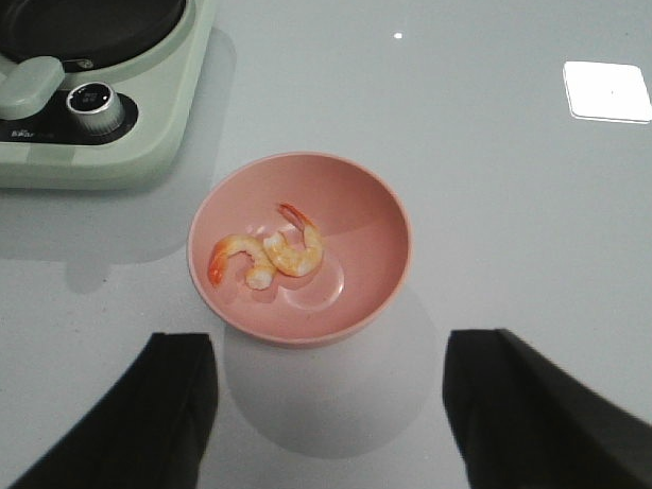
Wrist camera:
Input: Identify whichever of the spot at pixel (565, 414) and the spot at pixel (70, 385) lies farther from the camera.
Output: spot at pixel (70, 385)
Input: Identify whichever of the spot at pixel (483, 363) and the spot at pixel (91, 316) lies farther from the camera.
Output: spot at pixel (91, 316)
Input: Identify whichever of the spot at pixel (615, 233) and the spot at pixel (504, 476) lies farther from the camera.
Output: spot at pixel (615, 233)
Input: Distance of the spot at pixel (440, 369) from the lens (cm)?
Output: 33.3
